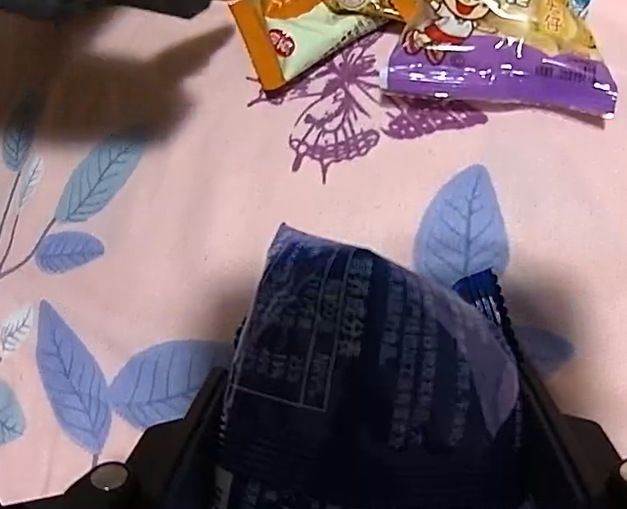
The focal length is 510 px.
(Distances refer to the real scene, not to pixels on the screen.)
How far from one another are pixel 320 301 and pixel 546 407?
1.92 inches

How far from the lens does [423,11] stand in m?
0.139

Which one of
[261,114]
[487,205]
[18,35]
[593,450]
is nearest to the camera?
[593,450]

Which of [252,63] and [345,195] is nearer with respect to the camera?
[345,195]

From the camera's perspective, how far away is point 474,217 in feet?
0.437

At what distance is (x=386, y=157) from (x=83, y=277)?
0.106 metres

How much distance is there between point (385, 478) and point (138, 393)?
87 millimetres

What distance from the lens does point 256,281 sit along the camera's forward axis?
0.468ft

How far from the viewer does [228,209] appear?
6.02 inches

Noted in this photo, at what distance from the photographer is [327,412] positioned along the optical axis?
8.6 cm

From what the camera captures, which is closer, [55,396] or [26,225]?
[55,396]

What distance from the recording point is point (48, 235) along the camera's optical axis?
17.0 cm

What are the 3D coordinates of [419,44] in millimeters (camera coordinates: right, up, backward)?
(30, 61, -137)

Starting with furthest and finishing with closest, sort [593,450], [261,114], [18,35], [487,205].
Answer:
[18,35], [261,114], [487,205], [593,450]

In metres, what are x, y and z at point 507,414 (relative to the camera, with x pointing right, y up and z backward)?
(0.036, -0.031, -0.088)

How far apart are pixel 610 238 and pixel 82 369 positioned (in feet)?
0.533

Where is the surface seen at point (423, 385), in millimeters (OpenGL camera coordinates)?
(19, -23, -85)

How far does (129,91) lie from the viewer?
0.183 meters

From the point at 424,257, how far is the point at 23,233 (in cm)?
14.8

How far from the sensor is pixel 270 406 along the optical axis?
0.291ft

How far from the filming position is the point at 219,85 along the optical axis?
171 mm

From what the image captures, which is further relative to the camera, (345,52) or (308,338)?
(345,52)

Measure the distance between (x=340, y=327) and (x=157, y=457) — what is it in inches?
1.63
